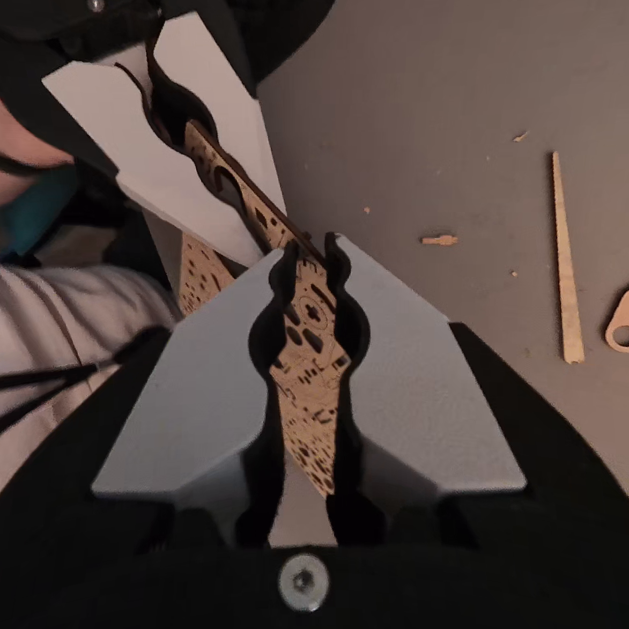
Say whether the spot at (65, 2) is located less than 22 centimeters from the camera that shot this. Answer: Yes.
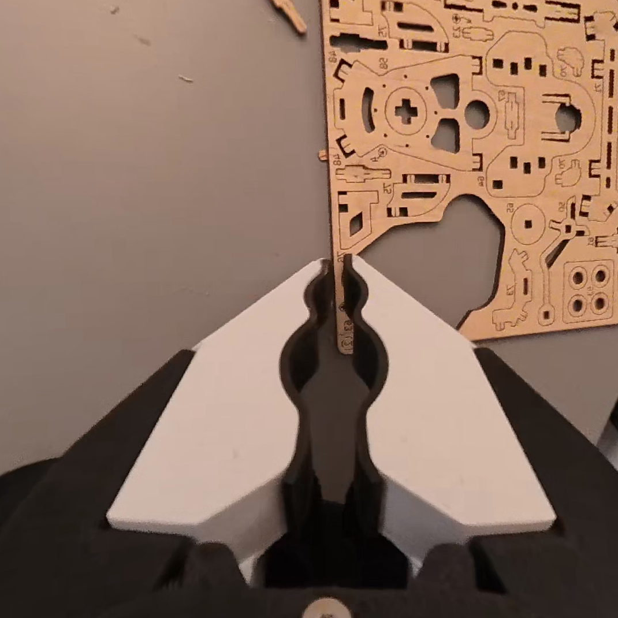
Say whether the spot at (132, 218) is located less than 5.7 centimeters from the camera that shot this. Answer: No.
